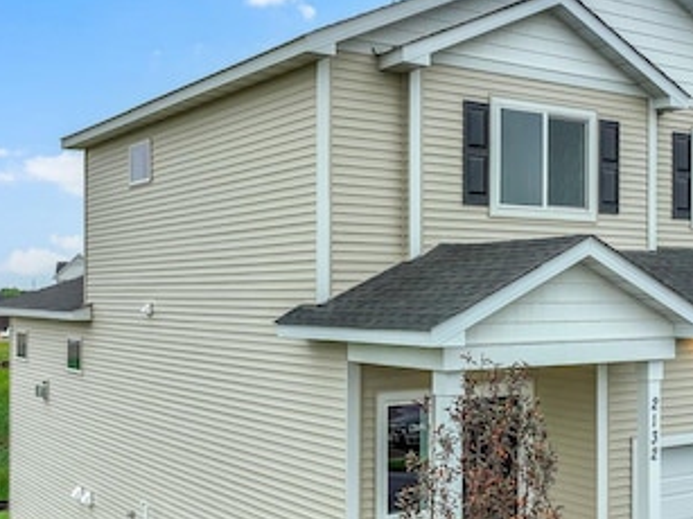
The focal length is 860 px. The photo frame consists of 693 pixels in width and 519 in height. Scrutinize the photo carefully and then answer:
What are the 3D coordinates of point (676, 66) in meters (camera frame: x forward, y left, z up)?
(10.97, -4.29, 2.52)

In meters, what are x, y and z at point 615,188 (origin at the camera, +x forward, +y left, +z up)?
(9.68, -3.08, 0.82)

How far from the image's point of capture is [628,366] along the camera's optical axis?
26.9 feet

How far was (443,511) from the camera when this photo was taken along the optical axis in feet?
18.5

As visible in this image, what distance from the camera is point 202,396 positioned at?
1037 cm

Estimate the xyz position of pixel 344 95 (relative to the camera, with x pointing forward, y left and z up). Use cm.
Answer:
(845, 0, 156)

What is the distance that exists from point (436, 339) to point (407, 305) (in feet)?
2.44

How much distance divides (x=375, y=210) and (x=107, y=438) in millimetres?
6679

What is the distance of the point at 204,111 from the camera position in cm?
1058

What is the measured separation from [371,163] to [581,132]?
2.66m

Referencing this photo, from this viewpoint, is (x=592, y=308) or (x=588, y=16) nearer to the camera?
(x=592, y=308)

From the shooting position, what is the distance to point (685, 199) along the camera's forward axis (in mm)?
10680

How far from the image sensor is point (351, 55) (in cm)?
852

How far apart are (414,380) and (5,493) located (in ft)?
59.0

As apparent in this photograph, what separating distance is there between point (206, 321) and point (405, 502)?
5.00 m

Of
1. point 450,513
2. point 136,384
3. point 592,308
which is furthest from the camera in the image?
point 136,384

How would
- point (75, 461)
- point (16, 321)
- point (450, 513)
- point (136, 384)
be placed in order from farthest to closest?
point (16, 321) > point (75, 461) > point (136, 384) > point (450, 513)

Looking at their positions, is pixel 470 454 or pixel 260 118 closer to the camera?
pixel 470 454

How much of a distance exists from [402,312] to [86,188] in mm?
8778

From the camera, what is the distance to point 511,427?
5.55 m

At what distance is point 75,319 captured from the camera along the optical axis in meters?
13.9

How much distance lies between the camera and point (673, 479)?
8.77 metres

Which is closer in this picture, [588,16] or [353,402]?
[353,402]
